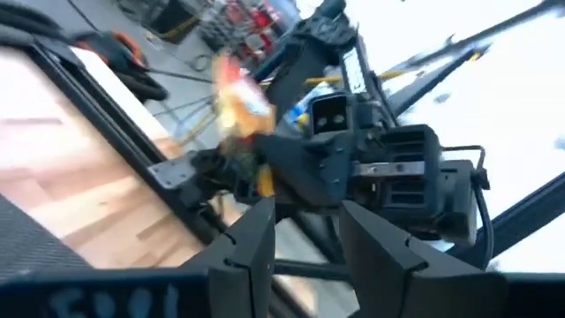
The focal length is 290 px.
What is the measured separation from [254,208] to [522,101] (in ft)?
10.78

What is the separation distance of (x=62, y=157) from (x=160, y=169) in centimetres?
14.3

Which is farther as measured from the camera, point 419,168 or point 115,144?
point 115,144

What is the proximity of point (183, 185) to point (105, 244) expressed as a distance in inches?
6.38

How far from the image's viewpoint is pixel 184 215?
0.49 metres

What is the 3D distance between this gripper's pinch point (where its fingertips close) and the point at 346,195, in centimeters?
11.3

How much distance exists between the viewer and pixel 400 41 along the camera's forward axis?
335.4cm

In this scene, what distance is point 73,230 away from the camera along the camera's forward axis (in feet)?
1.09

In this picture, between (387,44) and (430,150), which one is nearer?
(430,150)

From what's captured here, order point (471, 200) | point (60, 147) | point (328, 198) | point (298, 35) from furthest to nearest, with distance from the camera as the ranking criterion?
point (298, 35)
point (60, 147)
point (471, 200)
point (328, 198)

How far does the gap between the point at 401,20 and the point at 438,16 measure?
40.3cm

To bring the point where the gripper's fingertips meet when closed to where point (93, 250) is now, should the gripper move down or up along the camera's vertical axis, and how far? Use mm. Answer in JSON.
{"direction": "down", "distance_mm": 86}

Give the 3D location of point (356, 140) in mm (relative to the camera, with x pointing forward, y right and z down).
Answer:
(229, 57, -18)

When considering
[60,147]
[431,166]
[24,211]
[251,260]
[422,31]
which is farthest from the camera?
[422,31]

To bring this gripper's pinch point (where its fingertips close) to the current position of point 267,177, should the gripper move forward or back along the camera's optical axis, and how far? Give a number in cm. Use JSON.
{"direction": "forward", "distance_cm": 10.3}

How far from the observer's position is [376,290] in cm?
7.6

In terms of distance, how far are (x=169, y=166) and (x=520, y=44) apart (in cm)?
316.8

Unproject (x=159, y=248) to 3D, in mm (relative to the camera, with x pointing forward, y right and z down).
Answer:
(412, -182, 126)

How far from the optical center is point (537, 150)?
2.52m

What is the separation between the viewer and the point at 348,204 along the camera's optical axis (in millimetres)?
102

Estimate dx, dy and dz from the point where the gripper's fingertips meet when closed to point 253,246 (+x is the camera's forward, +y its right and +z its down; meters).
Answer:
(-0.040, -0.018, 0.001)

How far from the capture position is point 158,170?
500 millimetres

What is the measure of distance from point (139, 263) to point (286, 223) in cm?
56.0

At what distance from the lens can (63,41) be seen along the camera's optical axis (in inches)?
52.87

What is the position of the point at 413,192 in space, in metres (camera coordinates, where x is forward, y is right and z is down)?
(0.197, 0.089, 0.021)

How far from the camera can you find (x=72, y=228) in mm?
335

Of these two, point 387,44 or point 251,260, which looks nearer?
point 251,260
